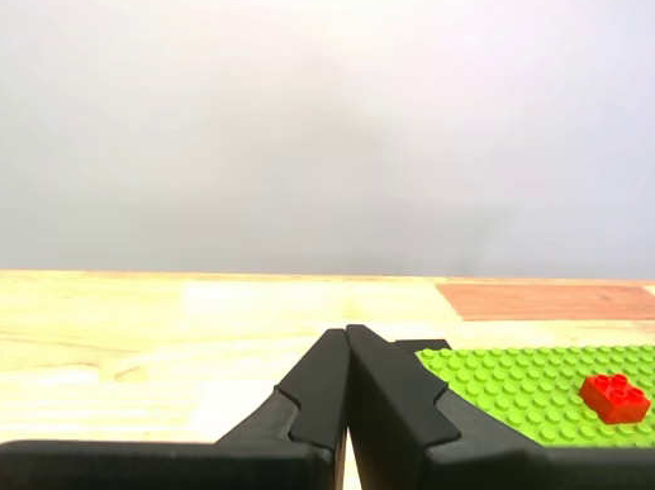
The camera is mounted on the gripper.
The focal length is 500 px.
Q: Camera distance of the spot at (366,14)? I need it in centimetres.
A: 93.1 centimetres
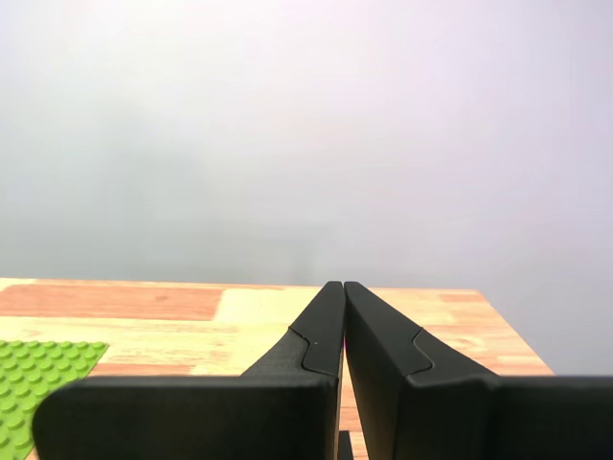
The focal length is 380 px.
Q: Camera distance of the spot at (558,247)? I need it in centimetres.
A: 108.3 centimetres
